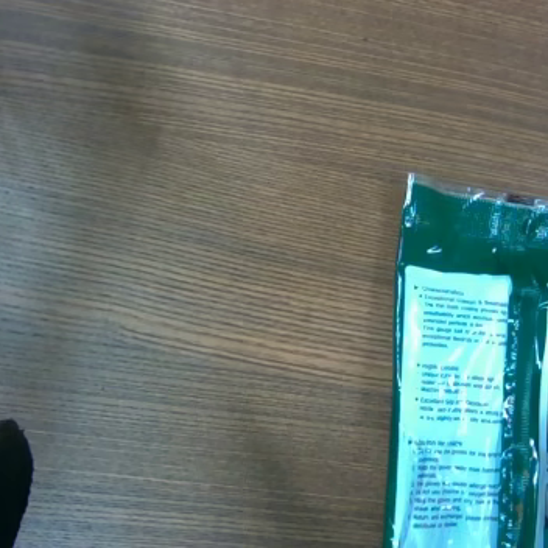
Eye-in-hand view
In this wrist-cam shot, is the green packet located at 519,335 right of the fingers?
yep

By how much should the gripper move forward to bring its tips level with the green packet located at 519,335, in cm? A rough figure will do.
approximately 13cm

